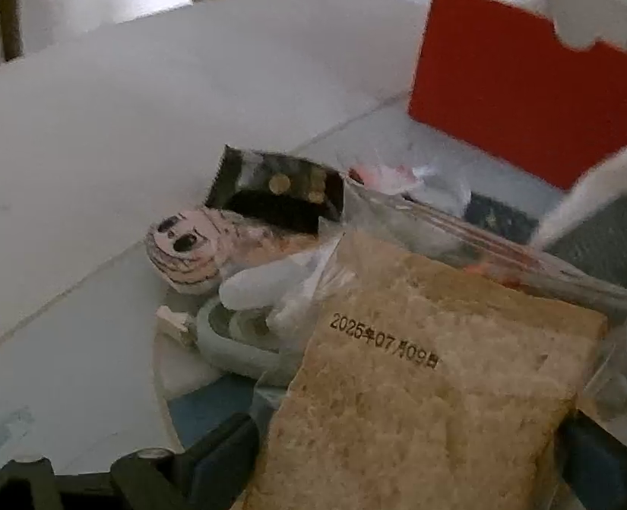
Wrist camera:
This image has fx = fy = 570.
Q1. From where this photo was taken, how far away is the spot at pixel (x=288, y=162) in centimetres? Format: JSON
A1. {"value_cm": 26.3}

Q2. From where this photo was taken, how far away is the spot at pixel (x=288, y=489) in centimetres? Format: JSON
A2. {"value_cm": 12.5}

Q3. From where this photo was taken, how far away is the spot at pixel (x=61, y=274) in centimetres? Format: JSON
A3. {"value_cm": 23.6}

Q4. From where this photo was taken, how far away is the spot at pixel (x=270, y=496) in centimetres? Format: JSON
A4. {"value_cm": 12.4}

